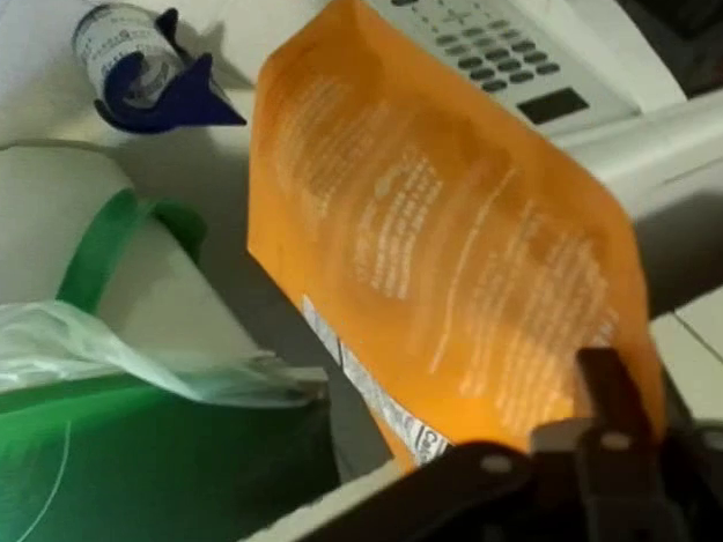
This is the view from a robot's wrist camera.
the spot at (81,130) depth (from camera) (centimetres):
56.4
the spot at (17,477)/the spot at (551,391) farther from lens:
spot at (17,477)
the spot at (458,487) z distance from camera (centimetres):
11.1
the spot at (304,127) distance from viewpoint (centimetres):
21.6
the spot at (517,180) depth value (centimetres):
17.7
measured distance the spot at (517,180) to the spot at (458,487) (centimetres):
8.4
camera range to the spot at (565,450) (centimetres):
12.9
